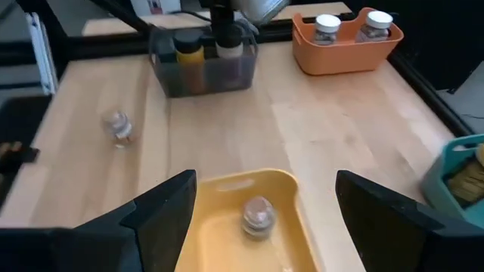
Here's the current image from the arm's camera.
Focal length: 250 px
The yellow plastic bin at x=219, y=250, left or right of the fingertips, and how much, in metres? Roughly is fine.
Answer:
left by 0.04 m
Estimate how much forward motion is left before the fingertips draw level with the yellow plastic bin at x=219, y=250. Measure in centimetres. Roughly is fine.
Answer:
approx. 14 cm
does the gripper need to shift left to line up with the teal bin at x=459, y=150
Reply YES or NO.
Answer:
NO
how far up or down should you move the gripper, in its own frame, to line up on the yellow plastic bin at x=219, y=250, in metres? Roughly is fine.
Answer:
down by 0.19 m
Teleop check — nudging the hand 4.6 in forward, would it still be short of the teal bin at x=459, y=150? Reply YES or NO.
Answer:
YES
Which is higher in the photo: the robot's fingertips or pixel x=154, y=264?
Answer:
the robot's fingertips
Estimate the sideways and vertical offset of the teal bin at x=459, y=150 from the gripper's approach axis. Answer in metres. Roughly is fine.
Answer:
right by 0.28 m and down by 0.08 m
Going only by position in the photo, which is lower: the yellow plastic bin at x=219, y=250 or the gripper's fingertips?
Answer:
the yellow plastic bin at x=219, y=250
